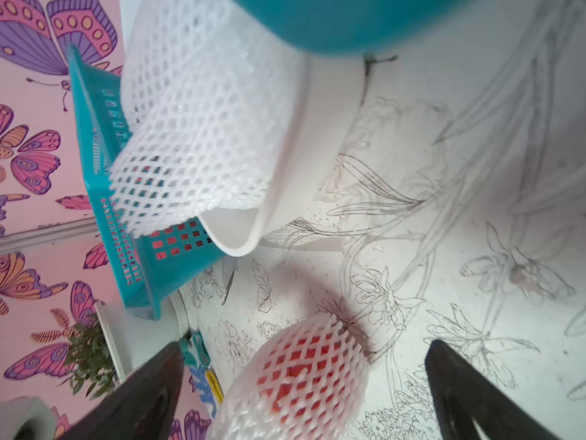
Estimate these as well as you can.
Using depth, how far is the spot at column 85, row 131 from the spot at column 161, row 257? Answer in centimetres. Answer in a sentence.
The distance from the spot at column 85, row 131 to the spot at column 161, row 257 is 24.7 centimetres.

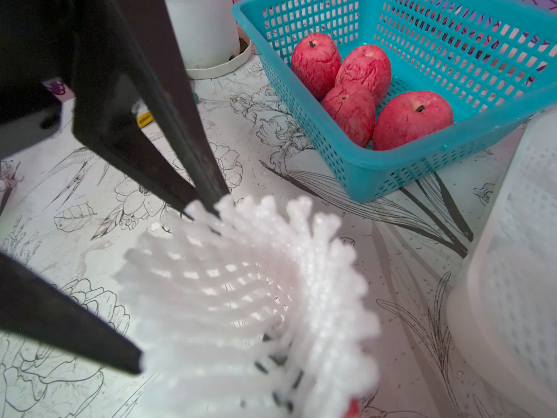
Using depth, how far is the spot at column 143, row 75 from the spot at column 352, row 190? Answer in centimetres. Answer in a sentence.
The distance from the spot at column 143, row 75 to the spot at column 352, row 190 is 20.4 centimetres.

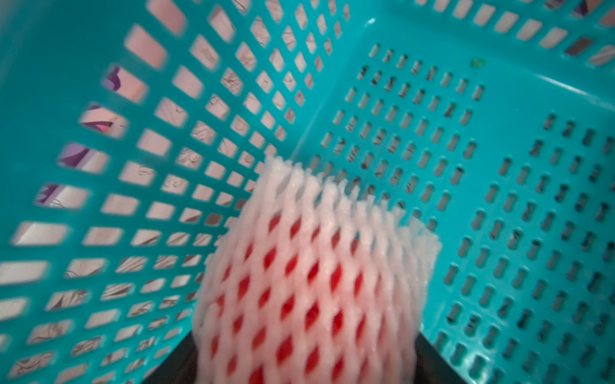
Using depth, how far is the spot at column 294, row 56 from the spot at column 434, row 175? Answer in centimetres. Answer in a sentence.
The distance from the spot at column 294, row 56 to the spot at column 434, row 175 is 9.4 centimetres.

